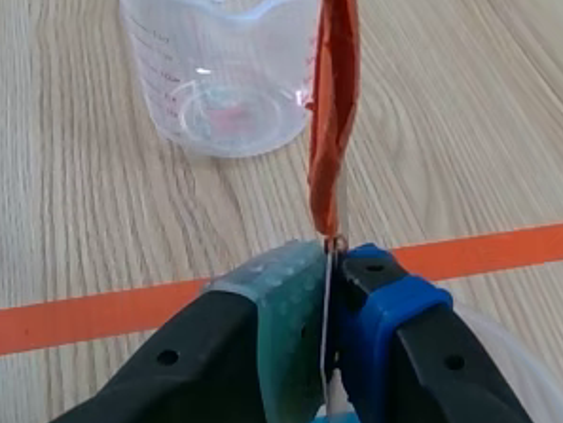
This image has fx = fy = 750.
<question>From where this photo was taken, how far away is point [482, 258]? Use inches. Round it.</question>
<answer>12 inches</answer>
<question>Which of point [0, 414] and point [80, 27] is at the greater distance from the camera?</question>
<answer>Point [80, 27]</answer>
<question>Is it point [298, 12] or point [450, 148] that's closer to the camera?</question>
<answer>Point [298, 12]</answer>
<question>What's the 3D distance point [80, 27] to point [0, 414]? Use inches. Round it.</question>
<answer>9 inches</answer>
<question>Is point [480, 247] nearer to the camera than point [562, 61], or the other way round?</question>
<answer>Point [480, 247]</answer>
